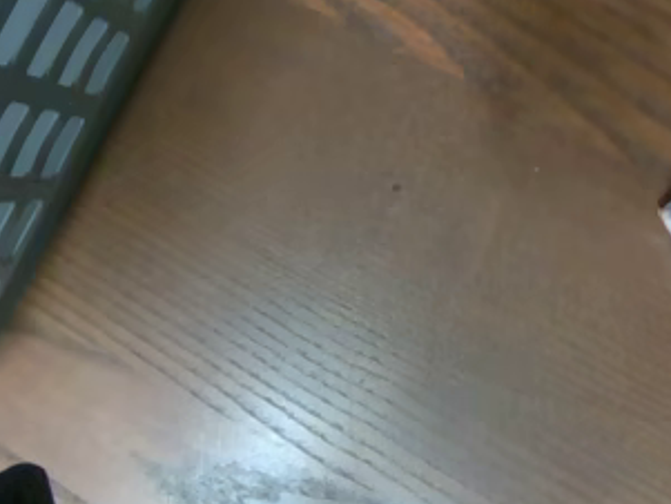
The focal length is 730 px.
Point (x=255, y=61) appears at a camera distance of 32.1 cm.
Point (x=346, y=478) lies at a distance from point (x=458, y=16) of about 20.7 cm.
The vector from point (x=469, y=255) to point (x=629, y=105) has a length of 9.3 cm.
